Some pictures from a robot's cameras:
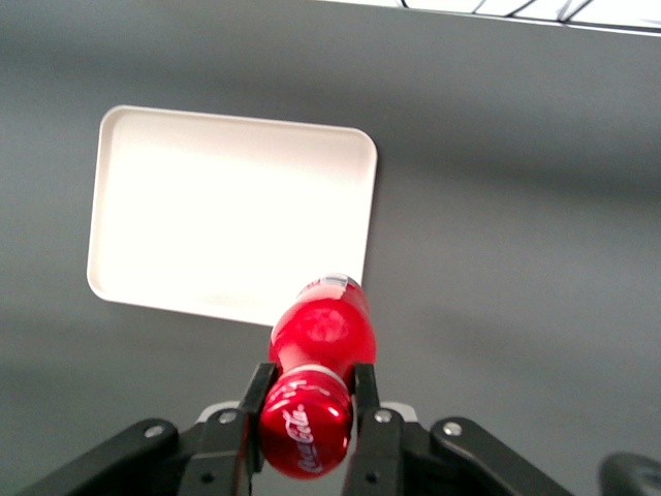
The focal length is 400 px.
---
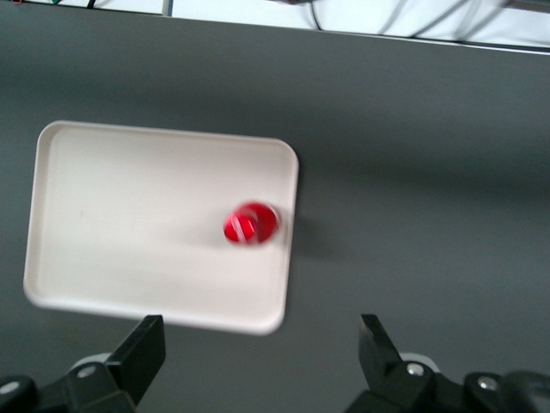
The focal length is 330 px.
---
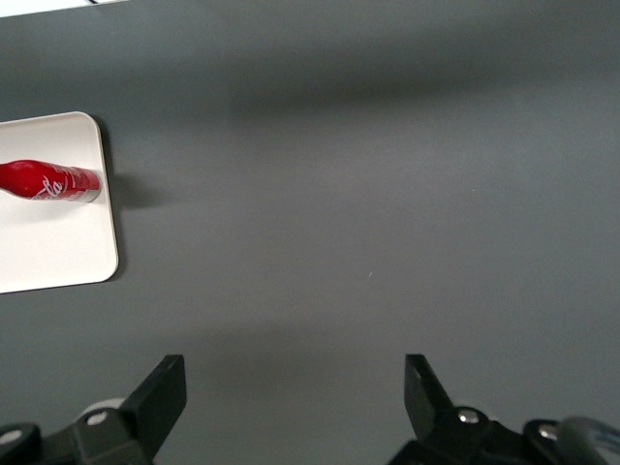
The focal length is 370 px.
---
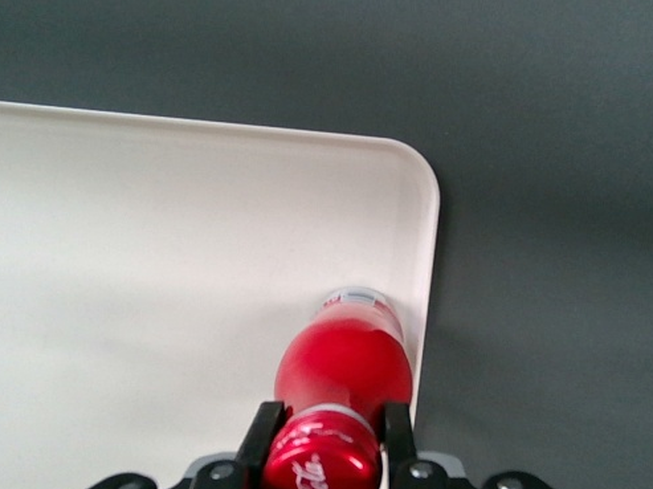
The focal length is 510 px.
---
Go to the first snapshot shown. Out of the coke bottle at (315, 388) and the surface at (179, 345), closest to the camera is the coke bottle at (315, 388).
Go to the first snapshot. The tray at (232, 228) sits 52.2 cm from the camera.
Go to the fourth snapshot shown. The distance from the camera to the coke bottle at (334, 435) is 11.3 cm.
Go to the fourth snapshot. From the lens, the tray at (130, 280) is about 30.9 cm away.
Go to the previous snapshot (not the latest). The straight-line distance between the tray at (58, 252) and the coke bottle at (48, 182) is 16.6 cm.
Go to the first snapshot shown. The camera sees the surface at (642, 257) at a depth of 47.9 cm.
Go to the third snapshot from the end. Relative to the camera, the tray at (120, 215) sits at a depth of 47.2 cm.
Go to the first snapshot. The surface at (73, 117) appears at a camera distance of 53.8 cm.
